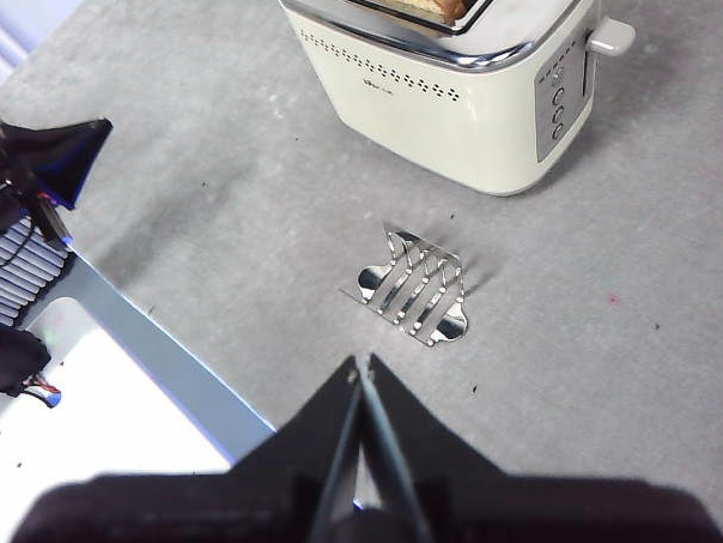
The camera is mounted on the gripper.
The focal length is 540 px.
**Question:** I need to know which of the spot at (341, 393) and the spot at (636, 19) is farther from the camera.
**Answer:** the spot at (636, 19)

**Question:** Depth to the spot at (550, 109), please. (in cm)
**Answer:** 40.9 cm

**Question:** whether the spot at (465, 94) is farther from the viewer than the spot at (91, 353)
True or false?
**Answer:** false

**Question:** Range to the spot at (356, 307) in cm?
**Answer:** 50.2 cm

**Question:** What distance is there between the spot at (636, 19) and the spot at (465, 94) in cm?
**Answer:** 29.3 cm

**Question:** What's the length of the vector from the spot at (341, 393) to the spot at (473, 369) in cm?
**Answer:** 35.8 cm

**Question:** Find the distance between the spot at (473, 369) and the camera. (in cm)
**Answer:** 44.7 cm

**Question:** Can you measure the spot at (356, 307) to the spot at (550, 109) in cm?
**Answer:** 23.4 cm

